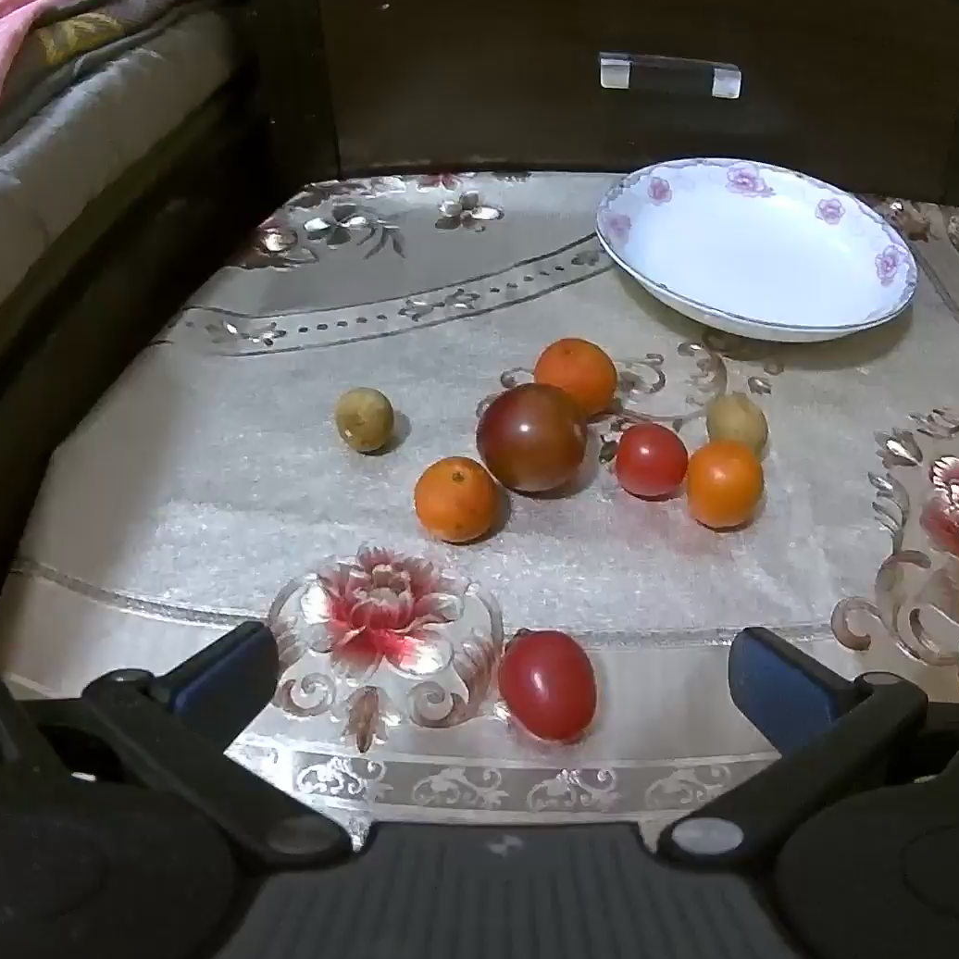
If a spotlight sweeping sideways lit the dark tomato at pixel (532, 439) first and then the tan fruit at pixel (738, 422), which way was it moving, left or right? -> right
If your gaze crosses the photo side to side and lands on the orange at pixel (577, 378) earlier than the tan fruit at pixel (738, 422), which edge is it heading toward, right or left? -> right
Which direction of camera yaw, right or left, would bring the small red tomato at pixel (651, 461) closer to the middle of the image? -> right
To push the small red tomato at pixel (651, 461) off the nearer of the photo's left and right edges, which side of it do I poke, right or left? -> left
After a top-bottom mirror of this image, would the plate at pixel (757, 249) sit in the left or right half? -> right
